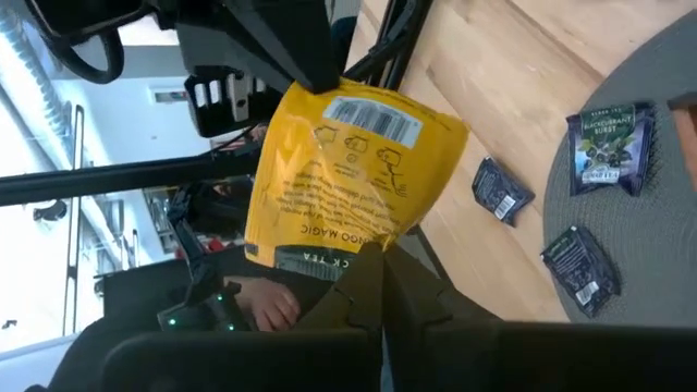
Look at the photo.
**Could you tell me the width of the yellow sachet (metres)?**
0.058

**What's the camera depth reading for the yellow sachet (metres)?**
0.109

